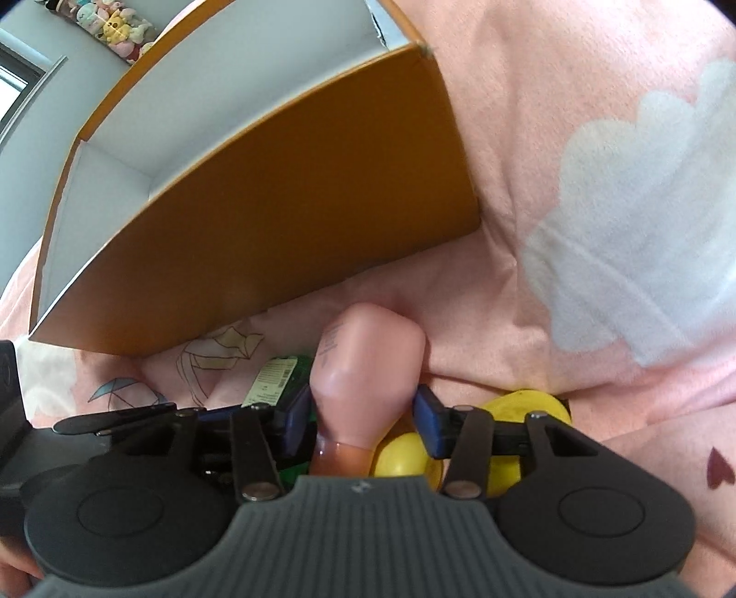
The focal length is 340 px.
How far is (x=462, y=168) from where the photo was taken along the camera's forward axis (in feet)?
0.381

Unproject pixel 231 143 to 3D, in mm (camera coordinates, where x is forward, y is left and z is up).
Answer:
(83, 37, 46)

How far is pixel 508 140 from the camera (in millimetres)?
117

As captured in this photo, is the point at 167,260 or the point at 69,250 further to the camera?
the point at 69,250

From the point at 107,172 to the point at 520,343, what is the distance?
0.386 metres

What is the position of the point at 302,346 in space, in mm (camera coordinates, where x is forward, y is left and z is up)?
(191, 34, -21)

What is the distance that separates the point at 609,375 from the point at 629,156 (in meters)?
0.082

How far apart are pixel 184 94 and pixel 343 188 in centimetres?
25.0

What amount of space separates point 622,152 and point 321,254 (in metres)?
0.131

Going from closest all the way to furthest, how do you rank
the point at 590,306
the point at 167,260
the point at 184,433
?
the point at 184,433
the point at 590,306
the point at 167,260

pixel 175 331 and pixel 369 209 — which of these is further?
pixel 175 331

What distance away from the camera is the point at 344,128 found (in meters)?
0.089

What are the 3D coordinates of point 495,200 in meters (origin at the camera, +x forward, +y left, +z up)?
(0.136, -0.057, 0.047)

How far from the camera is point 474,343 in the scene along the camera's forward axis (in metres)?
0.150

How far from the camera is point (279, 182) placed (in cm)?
10.5

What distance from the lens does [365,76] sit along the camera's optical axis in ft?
0.236

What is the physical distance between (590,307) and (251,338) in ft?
0.622

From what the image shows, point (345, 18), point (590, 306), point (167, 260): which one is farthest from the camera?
point (345, 18)

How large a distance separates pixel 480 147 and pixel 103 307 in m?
0.208

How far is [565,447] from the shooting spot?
0.071 meters

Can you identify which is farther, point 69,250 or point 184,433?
point 69,250

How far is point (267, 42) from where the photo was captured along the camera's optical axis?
21.4cm

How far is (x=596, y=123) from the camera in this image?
80mm
